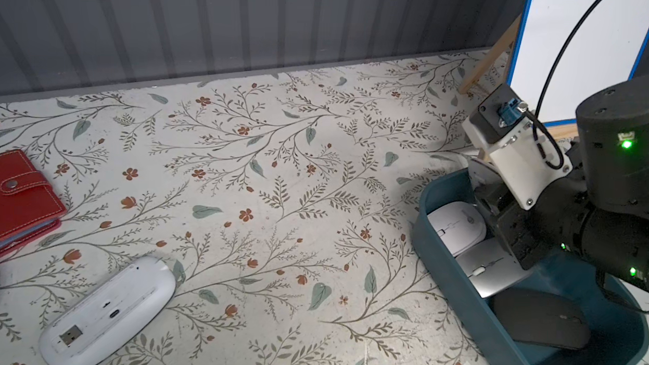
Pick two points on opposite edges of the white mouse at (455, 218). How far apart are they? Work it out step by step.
Physical span ≈ 5.4 cm
Endpoints: (446, 204), (471, 245)
Span in pixels = √((471 − 446)² + (245 − 204)²) = 48 px
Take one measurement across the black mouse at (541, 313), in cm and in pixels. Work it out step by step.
Physical span ≈ 5.6 cm
Endpoints: (536, 344), (545, 292)
Span in pixels = √((545 − 536)² + (344 − 292)²) = 53 px
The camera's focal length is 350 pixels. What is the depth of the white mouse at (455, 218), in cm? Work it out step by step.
Distance = focal length × physical span / span in pixels = 350 × 5.4 / 48 = 39.4 cm
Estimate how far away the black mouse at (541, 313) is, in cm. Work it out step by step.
Distance = focal length × physical span / span in pixels = 350 × 5.6 / 53 = 37.0 cm
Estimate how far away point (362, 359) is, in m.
0.346
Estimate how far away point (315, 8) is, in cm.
53.7
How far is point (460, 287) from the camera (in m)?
0.352
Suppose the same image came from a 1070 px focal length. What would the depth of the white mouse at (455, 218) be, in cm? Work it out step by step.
Distance = focal length × physical span / span in pixels = 1070 × 5.4 / 48 = 120.4 cm
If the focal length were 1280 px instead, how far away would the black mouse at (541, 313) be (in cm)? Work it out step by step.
Distance = focal length × physical span / span in pixels = 1280 × 5.6 / 53 = 135.2 cm
